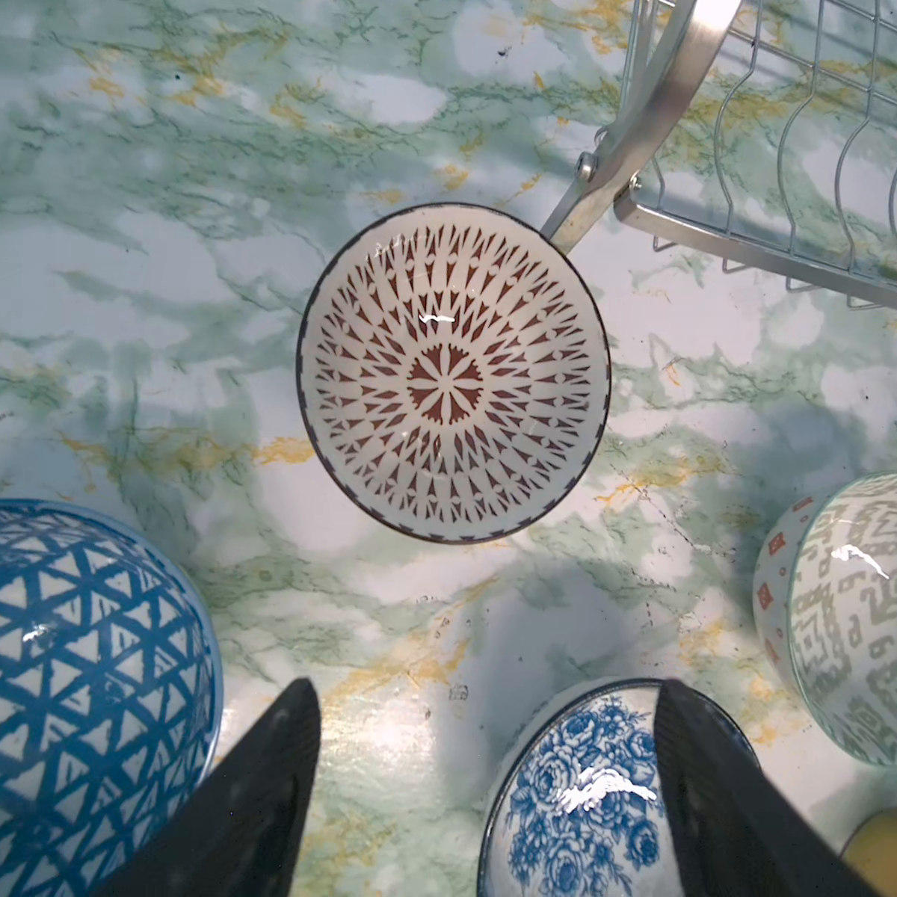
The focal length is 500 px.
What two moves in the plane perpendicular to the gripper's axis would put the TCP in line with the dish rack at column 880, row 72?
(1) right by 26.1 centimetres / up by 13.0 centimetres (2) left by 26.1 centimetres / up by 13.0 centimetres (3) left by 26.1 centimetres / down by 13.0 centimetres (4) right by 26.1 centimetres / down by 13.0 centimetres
1
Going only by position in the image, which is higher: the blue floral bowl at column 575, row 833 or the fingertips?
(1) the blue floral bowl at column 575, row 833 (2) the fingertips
2
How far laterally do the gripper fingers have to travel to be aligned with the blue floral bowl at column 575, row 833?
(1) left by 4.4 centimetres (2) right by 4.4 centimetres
2
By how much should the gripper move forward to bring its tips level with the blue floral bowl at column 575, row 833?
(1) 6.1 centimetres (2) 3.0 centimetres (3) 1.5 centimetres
1
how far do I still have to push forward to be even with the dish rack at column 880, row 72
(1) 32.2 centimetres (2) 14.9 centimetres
1
